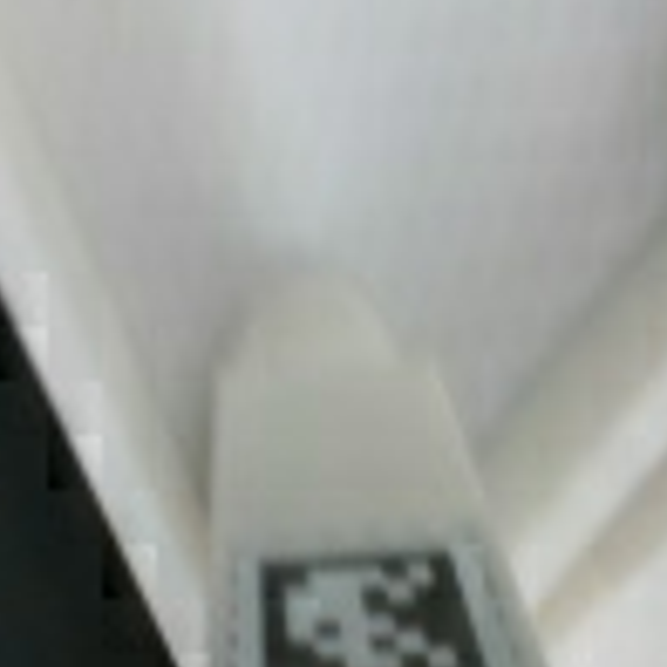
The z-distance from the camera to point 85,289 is 16.1 cm.
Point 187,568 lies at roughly 15.8 cm from the camera.
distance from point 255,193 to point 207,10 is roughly 1.8 cm
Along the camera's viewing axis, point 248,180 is 17.6 cm out.
